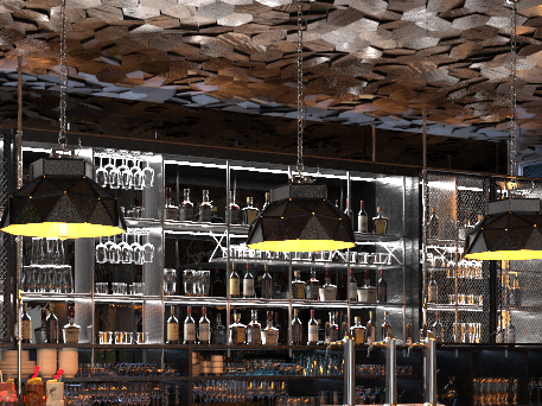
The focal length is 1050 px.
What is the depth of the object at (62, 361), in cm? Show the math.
Opposite edges: (37, 362), (78, 362)
Real size ~ 29.7 cm
Size in pixels = 78 - 37 = 41 px
Distance = focal length * real size / size in pixels = 1050 * 29.7 / 41 = 760.6 cm
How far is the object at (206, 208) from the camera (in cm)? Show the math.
Opposite edges: (206, 189), (206, 224)
Real size ~ 26.9 cm
Size in pixels = 224 - 189 = 35 px
Distance = focal length * real size / size in pixels = 1050 * 26.9 / 35 = 807.0 cm
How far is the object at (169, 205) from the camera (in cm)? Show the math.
Opposite edges: (168, 186), (165, 223)
Real size ~ 28.8 cm
Size in pixels = sqrt((168 - 165)**2 + (223 - 186)**2) = 37 px
Distance = focal length * real size / size in pixels = 1050 * 28.8 / 37 = 817.3 cm
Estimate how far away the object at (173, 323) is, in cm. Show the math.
Opposite edges: (173, 306), (173, 343)
Real size ~ 28.4 cm
Size in pixels = 343 - 306 = 37 px
Distance = focal length * real size / size in pixels = 1050 * 28.4 / 37 = 805.9 cm
